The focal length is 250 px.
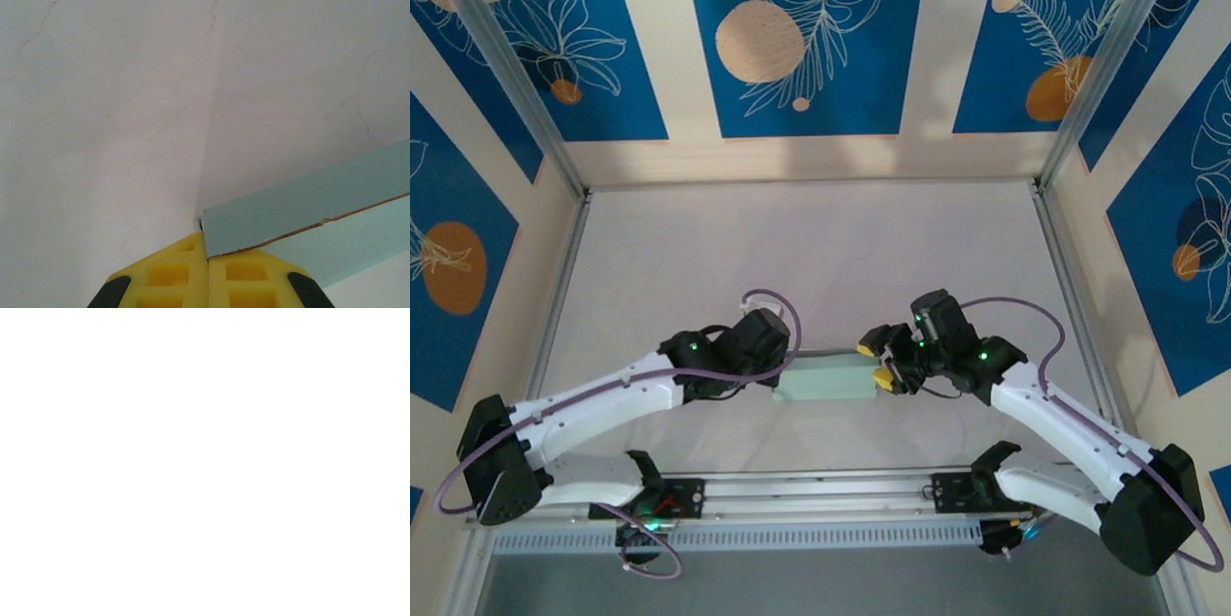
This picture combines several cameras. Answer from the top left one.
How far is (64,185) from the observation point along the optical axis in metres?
0.222

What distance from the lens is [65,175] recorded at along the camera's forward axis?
0.223m

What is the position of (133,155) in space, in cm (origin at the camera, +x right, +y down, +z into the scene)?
(-6.6, 0.1, 23.0)

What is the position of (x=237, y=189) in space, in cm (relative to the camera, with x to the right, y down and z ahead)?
(2.9, 3.4, 23.1)

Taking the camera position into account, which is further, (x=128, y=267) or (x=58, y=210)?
(x=58, y=210)

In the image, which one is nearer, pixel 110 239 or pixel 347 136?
pixel 110 239

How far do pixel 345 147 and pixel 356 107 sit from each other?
0.143 ft

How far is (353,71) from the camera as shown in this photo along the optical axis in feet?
0.844

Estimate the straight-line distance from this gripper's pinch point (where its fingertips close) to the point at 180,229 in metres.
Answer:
0.135

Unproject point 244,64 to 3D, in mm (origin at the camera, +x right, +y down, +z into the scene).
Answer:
(39, -88, 250)

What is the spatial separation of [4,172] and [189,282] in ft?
0.770

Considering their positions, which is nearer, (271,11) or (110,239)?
(110,239)

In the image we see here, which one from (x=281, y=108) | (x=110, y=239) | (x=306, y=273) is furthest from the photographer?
(x=281, y=108)

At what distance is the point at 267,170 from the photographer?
0.236 meters

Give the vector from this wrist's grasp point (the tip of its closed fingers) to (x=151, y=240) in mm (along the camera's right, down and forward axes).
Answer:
(-48, 41, 126)

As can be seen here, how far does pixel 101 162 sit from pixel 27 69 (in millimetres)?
115

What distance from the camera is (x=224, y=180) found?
0.760 ft

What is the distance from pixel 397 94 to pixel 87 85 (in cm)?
31.0

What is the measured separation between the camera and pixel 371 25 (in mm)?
267

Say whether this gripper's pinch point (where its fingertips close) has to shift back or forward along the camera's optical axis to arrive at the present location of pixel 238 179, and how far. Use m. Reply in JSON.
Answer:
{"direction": "forward", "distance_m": 0.139}

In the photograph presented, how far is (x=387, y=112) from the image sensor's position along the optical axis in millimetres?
253

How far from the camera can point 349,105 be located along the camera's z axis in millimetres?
251

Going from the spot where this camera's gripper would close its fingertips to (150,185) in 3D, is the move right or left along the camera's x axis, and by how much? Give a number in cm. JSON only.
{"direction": "left", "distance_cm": 5.1}

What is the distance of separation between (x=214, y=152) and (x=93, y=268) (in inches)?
5.71

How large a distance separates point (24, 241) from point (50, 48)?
0.178 metres

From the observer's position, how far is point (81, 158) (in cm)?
22.6

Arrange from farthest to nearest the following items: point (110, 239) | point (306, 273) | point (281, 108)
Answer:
point (281, 108) → point (110, 239) → point (306, 273)
